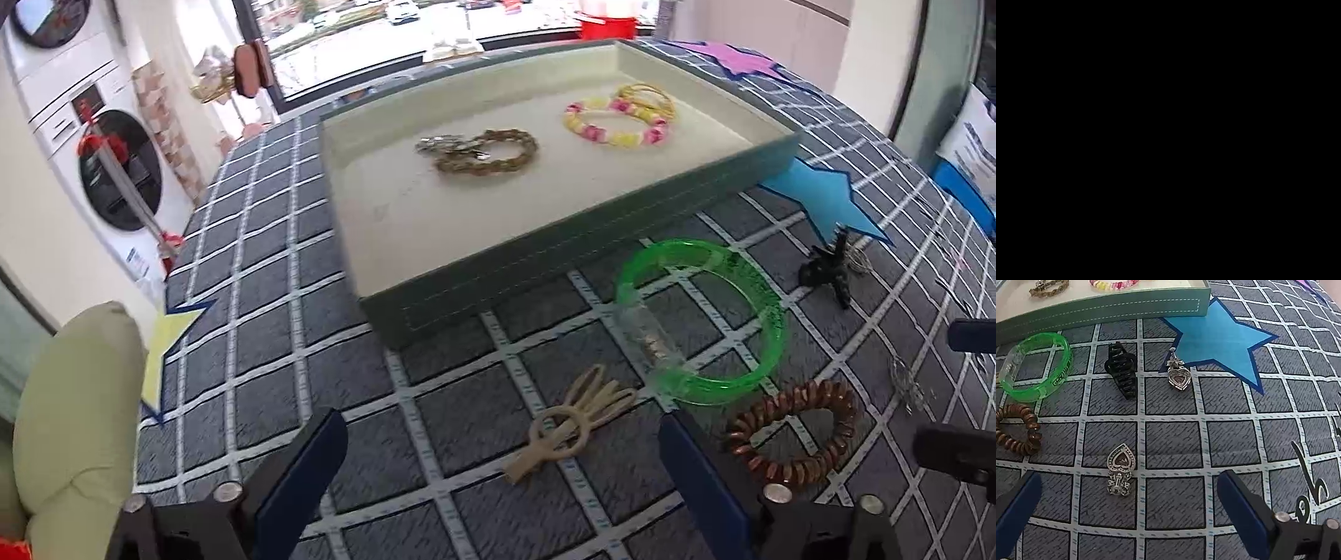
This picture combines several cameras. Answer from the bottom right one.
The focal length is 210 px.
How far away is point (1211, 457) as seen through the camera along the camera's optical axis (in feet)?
0.455

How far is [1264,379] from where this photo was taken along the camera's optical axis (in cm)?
16.9

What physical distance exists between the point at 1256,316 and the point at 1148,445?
192 millimetres

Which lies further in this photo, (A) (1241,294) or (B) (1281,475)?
(A) (1241,294)

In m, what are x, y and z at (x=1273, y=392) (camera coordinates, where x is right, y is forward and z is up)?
(0.090, 0.164, 0.022)

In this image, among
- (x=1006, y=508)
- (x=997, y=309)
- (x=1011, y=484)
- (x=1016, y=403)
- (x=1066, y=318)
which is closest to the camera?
(x=1006, y=508)

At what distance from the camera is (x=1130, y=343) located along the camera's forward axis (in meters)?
0.179

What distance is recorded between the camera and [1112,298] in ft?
0.537

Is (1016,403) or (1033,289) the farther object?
(1033,289)

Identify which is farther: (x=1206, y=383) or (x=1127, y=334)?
(x=1127, y=334)

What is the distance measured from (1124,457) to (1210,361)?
10.6 cm

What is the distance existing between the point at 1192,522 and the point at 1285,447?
88 mm

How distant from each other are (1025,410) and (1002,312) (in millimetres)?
222

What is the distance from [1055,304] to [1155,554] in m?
0.218

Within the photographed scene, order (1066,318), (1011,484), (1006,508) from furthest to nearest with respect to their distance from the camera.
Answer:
1. (1066,318)
2. (1011,484)
3. (1006,508)

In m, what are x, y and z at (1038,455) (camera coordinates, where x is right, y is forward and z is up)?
(-0.092, 0.130, -0.027)

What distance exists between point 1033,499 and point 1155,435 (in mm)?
87

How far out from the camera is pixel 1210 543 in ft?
0.375

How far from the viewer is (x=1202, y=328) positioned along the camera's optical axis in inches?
7.56

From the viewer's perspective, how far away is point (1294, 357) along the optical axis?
18.5cm

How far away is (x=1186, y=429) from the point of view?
0.146 m

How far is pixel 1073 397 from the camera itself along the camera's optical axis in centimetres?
15.2

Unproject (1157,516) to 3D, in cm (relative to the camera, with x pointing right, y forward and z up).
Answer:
(-0.5, 12.1, -5.9)
